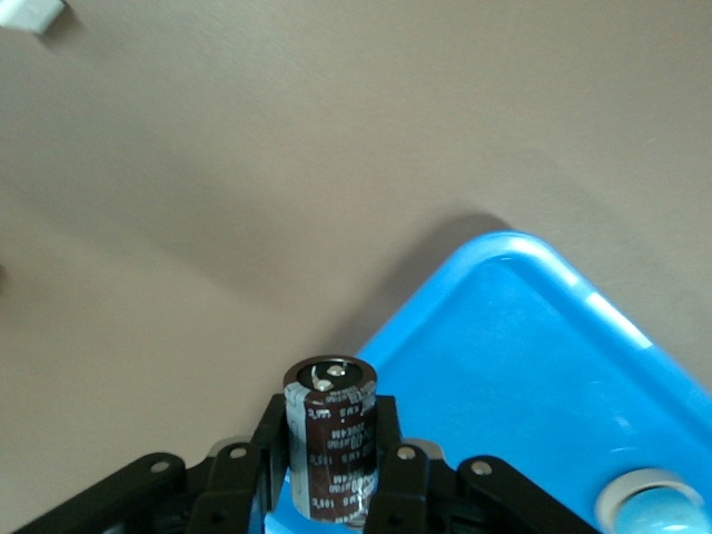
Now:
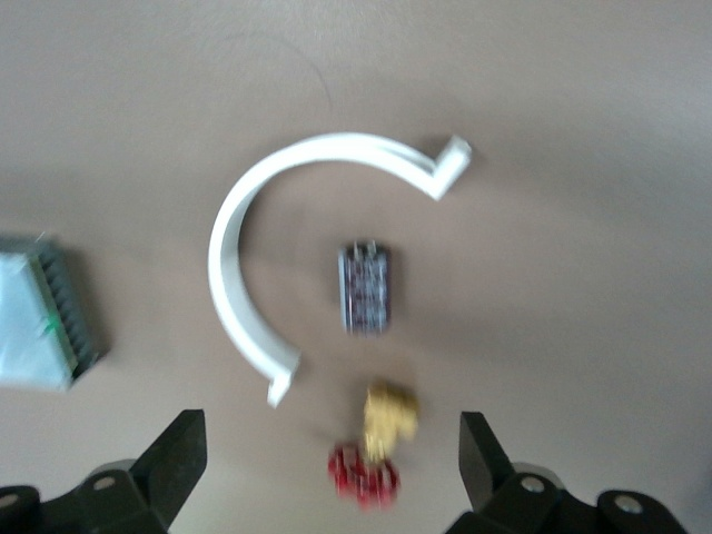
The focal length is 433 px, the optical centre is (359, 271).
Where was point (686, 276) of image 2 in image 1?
[242, 198]
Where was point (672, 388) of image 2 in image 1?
[228, 313]
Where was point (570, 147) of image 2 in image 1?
[154, 41]
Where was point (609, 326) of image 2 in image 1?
[177, 232]
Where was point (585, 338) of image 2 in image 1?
[157, 240]
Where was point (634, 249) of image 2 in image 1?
[201, 159]
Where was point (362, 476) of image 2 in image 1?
out of view
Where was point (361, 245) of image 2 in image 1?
out of view
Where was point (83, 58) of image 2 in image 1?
out of view
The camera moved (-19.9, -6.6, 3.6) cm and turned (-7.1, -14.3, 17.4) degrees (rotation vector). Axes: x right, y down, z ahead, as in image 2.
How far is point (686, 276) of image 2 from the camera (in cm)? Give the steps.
Match in image 1: (242, 198)
Lens distortion: small
Without the rotation = (242, 198) rotated by (7.1, 14.3, -17.4) degrees = (326, 168)
Disparity in x = 326 - 686 = -360 px
Pixels from centre = 326 - 359 = -33 px
Depth = (focal length * move right - pixels from centre * move ahead) / disparity = (433 * (-19.9) - (-33) * 3.6) / (-360) = (-8616.7 - (-118.8)) / (-360) = -8497.9 / (-360) = 23.6 cm
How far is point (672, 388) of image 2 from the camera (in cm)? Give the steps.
Match in image 1: (228, 313)
Lens distortion: small
Without the rotation = (228, 313) rotated by (7.1, 14.3, -17.4) degrees = (349, 279)
Disparity in x = 349 - 672 = -323 px
Pixels from centre = 349 - 359 = -10 px
Depth = (focal length * move right - pixels from centre * move ahead) / disparity = (433 * (-19.9) - (-10) * 3.6) / (-323) = (-8616.7 - (-36)) / (-323) = -8580.7 / (-323) = 26.6 cm
